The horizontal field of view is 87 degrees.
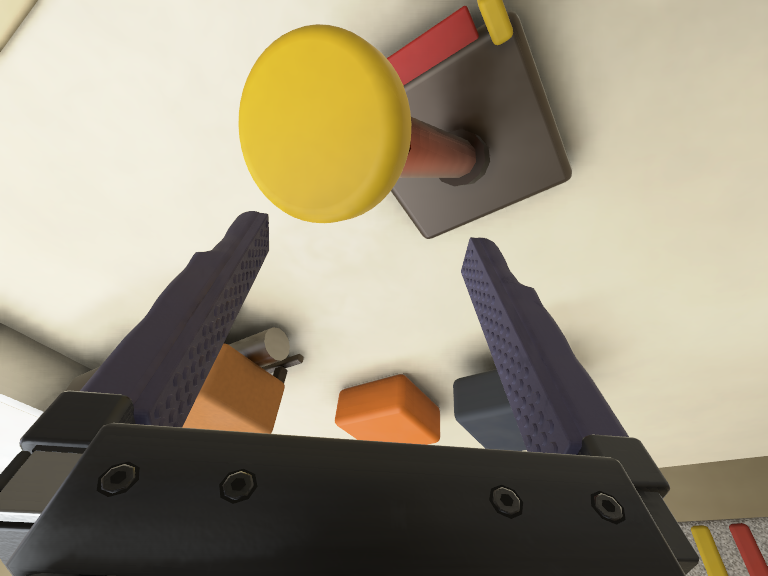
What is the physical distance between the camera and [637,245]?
321 millimetres

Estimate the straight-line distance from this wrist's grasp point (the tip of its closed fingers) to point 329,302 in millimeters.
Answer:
242

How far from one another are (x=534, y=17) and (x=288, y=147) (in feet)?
0.64

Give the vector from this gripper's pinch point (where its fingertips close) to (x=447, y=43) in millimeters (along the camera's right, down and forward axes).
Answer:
(39, -109, 44)

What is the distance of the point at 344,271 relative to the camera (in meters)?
0.37

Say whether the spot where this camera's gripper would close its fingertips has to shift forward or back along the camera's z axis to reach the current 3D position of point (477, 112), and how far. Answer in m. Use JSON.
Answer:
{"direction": "forward", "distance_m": 0.067}

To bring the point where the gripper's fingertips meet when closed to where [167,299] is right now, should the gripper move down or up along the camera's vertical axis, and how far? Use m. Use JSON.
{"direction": "down", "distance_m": 0.021}

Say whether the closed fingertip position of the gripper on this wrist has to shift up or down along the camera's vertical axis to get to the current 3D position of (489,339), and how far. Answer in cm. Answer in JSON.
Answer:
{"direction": "down", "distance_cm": 3.5}

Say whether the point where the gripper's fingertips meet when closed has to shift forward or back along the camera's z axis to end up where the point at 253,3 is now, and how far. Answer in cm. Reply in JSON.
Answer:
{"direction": "forward", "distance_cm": 5.6}

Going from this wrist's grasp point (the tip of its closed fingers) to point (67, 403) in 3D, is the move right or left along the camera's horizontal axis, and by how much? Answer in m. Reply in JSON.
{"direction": "left", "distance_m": 0.048}

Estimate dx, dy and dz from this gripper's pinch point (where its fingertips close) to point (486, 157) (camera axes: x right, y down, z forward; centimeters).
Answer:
(6.6, -5.8, 7.0)

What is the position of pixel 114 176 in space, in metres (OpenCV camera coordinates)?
(-0.209, -0.086, 0.314)

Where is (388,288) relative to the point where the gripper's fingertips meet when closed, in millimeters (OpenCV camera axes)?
(10, 19, 214)

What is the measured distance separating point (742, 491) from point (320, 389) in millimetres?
1311

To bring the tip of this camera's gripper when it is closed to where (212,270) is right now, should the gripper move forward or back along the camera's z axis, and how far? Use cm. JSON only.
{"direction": "back", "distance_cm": 5.1}

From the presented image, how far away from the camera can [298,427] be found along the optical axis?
2.047ft

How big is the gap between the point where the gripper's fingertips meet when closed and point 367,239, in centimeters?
17.4

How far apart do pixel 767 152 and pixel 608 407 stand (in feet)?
0.93

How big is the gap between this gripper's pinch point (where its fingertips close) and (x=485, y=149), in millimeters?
113

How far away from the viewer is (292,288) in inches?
15.43
